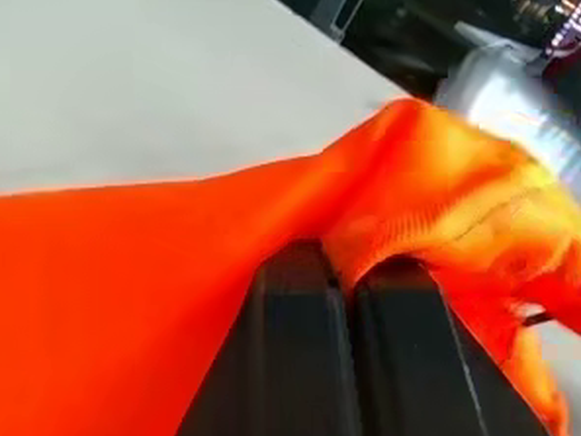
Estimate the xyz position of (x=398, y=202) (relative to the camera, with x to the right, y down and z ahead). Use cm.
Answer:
(1.2, -0.2, 9.0)

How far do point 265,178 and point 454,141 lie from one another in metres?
0.025

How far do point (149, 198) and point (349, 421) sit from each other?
0.059 m

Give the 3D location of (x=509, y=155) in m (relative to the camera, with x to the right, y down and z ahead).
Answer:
(0.027, -0.008, 0.097)

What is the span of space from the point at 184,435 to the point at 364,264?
0.029m

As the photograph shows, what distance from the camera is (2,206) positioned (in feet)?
0.409

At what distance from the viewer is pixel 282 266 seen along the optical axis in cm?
8.5

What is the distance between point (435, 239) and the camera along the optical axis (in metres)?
0.088

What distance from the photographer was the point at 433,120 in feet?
0.316

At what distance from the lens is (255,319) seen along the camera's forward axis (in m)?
0.073

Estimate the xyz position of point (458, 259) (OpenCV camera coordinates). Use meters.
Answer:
(0.019, 0.005, 0.090)

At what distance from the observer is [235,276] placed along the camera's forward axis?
98 millimetres

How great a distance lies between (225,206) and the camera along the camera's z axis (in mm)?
105

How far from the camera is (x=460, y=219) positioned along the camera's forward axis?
89 mm

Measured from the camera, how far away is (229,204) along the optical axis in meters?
0.104
